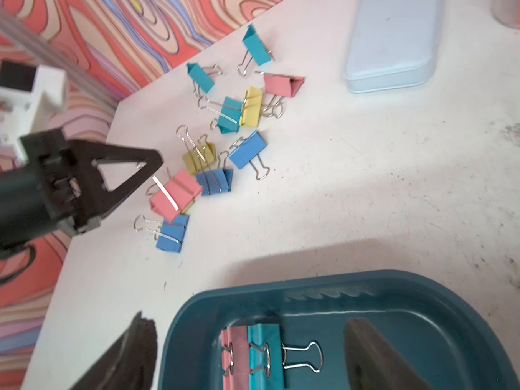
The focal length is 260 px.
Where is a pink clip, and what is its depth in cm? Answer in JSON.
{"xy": [235, 343], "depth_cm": 24.8}
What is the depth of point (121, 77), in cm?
70.9
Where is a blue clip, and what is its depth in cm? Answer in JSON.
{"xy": [248, 148], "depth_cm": 36.0}
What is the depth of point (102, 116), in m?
0.73
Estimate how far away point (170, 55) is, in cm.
64.2
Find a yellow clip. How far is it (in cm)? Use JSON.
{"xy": [253, 97], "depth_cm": 38.2}
